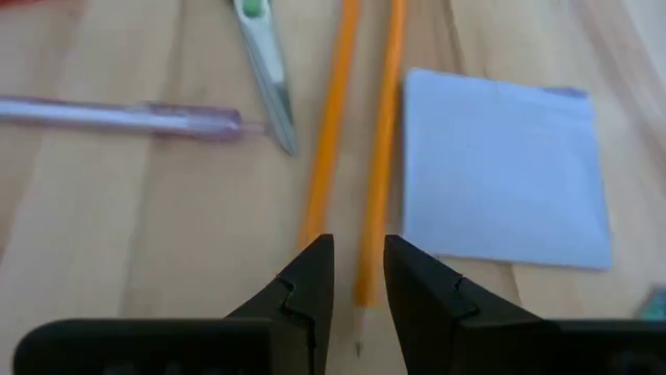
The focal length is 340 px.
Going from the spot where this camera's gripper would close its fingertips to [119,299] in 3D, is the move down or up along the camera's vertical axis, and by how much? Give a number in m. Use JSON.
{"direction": "down", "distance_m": 0.019}

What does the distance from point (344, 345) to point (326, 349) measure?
3.3 cm

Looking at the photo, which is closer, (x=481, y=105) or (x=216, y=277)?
(x=216, y=277)

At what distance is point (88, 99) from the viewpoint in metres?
0.147

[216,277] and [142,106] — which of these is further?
[142,106]

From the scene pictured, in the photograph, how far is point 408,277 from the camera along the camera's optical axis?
8.1 centimetres

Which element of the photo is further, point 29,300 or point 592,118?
point 592,118

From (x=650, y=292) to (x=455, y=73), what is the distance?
115mm

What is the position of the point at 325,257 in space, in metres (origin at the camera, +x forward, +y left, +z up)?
(0.086, 0.001, -0.017)

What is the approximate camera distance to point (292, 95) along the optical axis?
151 millimetres

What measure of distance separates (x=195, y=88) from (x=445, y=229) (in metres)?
0.123

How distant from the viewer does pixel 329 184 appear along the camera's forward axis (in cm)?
13.4

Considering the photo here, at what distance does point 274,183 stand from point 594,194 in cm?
12.7

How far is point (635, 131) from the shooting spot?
148 mm

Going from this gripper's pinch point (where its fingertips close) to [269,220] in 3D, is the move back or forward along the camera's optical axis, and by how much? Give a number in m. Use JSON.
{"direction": "forward", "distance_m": 0.020}

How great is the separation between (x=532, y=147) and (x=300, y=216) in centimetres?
9.9

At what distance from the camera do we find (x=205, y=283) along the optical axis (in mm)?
119

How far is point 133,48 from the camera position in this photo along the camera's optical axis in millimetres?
159

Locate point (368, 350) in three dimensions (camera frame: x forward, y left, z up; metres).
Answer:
(0.113, -0.013, -0.054)

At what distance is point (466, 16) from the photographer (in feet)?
0.566

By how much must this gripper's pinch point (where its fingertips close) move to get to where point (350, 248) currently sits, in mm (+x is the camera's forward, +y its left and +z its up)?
(16, 3, -3)

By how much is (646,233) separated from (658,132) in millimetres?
51

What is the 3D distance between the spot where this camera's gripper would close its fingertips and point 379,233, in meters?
0.020

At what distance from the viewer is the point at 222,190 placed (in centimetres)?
13.3

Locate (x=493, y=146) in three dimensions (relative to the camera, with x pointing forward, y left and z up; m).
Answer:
(0.138, -0.067, 0.018)
